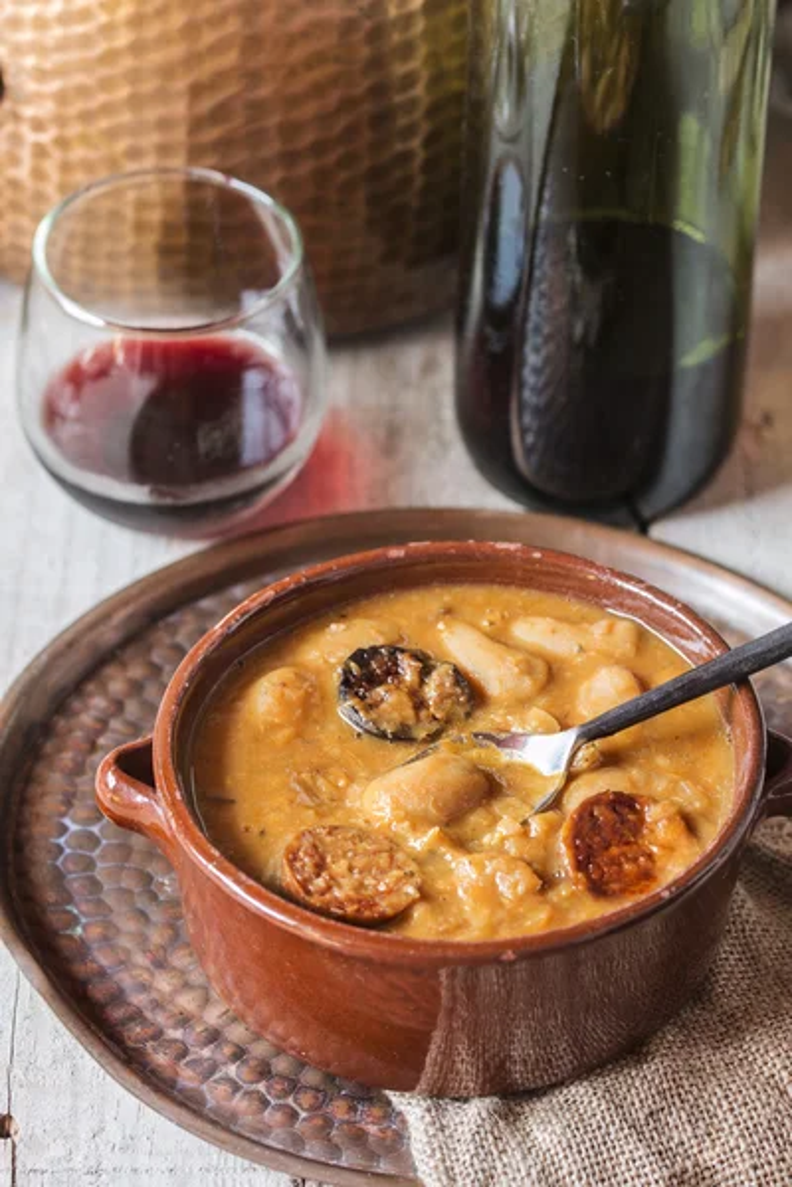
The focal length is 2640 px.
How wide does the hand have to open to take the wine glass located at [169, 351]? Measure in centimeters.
Maybe 8.8 centimeters.
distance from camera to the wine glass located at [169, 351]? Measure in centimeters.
I'd estimate 75.2 centimeters.
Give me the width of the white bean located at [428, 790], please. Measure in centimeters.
1.5 centimeters
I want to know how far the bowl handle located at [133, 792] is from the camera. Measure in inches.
Close to 24.1 inches.
